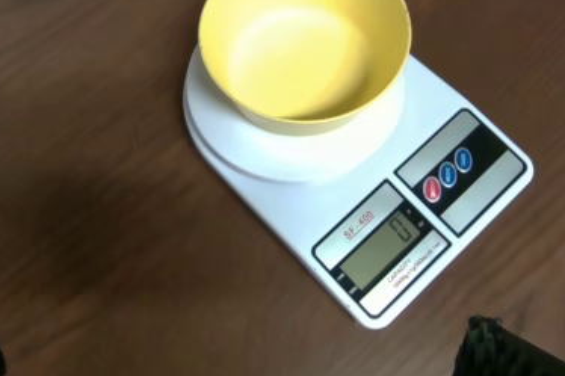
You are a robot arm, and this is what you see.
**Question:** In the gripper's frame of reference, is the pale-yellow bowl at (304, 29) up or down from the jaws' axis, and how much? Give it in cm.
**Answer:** Up by 2 cm.

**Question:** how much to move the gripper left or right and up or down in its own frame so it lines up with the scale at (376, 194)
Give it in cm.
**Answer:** Right by 9 cm / down by 7 cm.

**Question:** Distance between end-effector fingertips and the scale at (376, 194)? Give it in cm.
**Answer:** 23 cm.

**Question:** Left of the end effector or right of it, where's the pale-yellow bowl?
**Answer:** Right.

